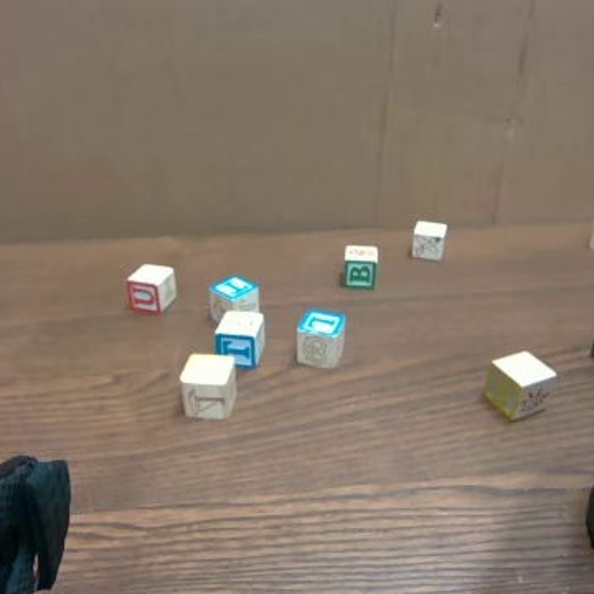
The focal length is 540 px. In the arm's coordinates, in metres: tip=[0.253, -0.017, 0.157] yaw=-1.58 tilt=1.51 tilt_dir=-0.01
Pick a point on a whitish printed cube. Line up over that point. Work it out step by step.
Whitish printed cube: at (520, 381)
Spot straight below the gripper: below the picture
Gap right in the picture ~ 0.140 m
Gap up in the picture ~ 0.205 m
Picture right, in the arm's axes = (cos(yaw), sin(yaw)) = (cos(-1.58), sin(-1.58)) = (-0.009, -1.000)
Picture up, in the arm's axes = (-sin(yaw), cos(yaw)) = (1.000, -0.009)
Move = gap right * picture right + gap up * picture up = 0.140 * (-0.009, -1.000) + 0.205 * (1.000, -0.009) = (0.204, -0.142) m
Goal = tip + move = (0.253, -0.017) + (0.204, -0.142) = (0.457, -0.159) m
Distance to move = sqrt(0.204**2 + (-0.142)**2) = 0.249 m
Lined up before moving (within 0.02 m)? 0.249 >= 0.02, so no
